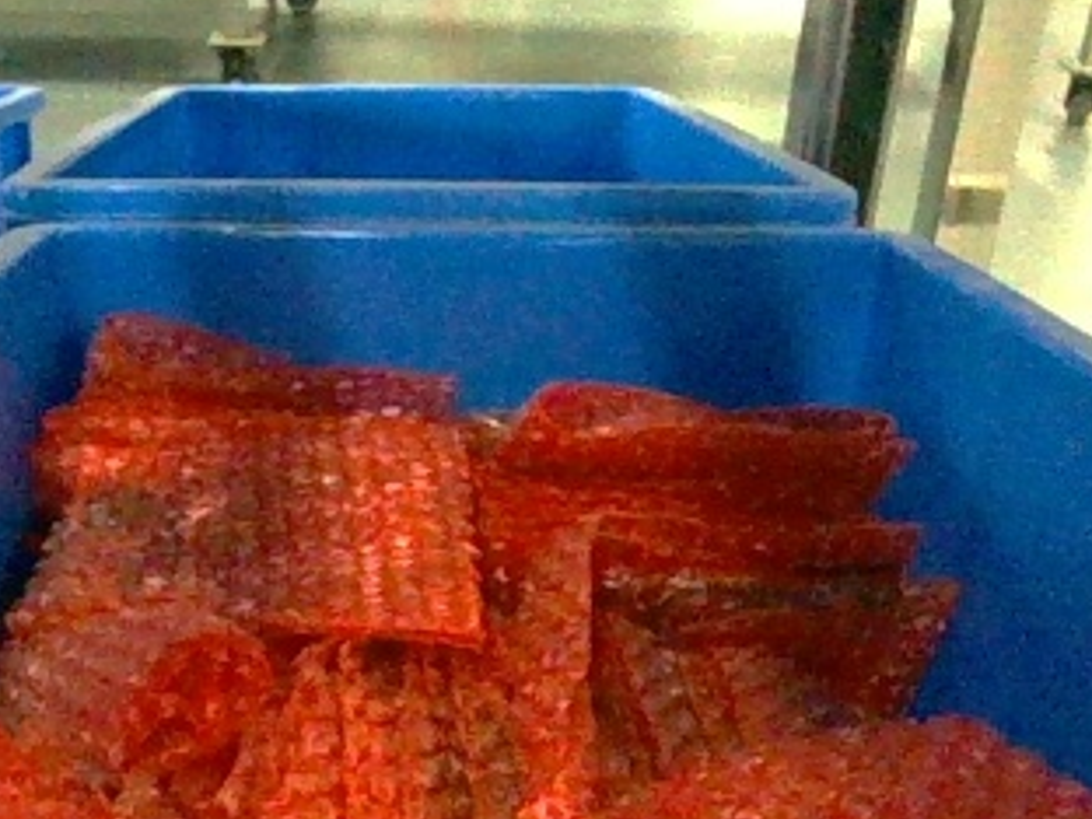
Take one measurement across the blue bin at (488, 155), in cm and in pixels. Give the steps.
True span ≈ 35.7 cm
Edge pixels: (64, 155), (785, 155)
Span in pixels = 785 − 64 = 721 px
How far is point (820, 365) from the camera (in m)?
0.567
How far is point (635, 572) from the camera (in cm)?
45.0
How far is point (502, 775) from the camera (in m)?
0.342
